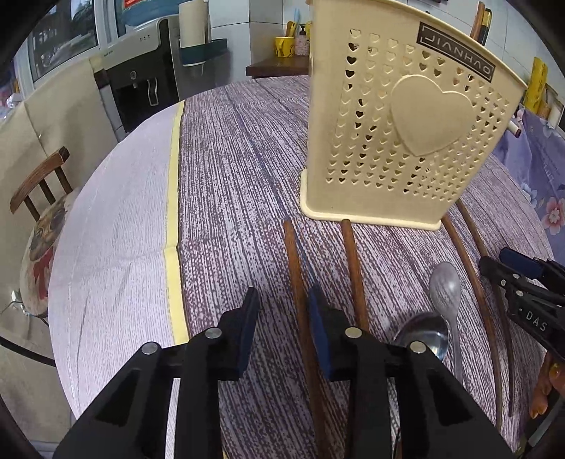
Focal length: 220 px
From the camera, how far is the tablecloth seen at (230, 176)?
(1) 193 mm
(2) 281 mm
(1)
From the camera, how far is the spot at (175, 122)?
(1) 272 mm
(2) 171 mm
(1)
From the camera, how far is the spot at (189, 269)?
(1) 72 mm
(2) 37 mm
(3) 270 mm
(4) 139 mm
(4)
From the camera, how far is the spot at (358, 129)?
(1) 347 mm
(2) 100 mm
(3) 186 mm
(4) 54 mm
(2)
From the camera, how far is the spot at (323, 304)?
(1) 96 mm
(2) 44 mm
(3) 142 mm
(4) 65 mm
(1)
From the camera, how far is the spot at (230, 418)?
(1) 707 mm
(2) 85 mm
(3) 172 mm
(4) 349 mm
(2)
